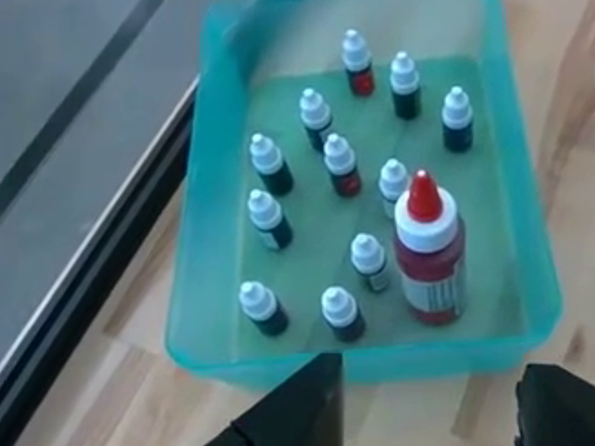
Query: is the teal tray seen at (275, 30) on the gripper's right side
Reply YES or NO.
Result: NO
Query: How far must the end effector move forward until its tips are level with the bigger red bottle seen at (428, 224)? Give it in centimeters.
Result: About 15.0 cm
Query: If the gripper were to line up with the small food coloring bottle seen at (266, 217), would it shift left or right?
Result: Left
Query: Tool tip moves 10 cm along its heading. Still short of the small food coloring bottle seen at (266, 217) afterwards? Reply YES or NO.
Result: YES
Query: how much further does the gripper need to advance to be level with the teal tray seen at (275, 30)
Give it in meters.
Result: About 0.343 m
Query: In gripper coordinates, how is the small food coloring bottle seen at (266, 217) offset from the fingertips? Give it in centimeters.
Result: Left: 7.9 cm, down: 2.8 cm, forward: 23.8 cm
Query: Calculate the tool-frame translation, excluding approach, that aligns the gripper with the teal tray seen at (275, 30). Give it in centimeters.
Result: Left: 8.6 cm, up: 7.8 cm
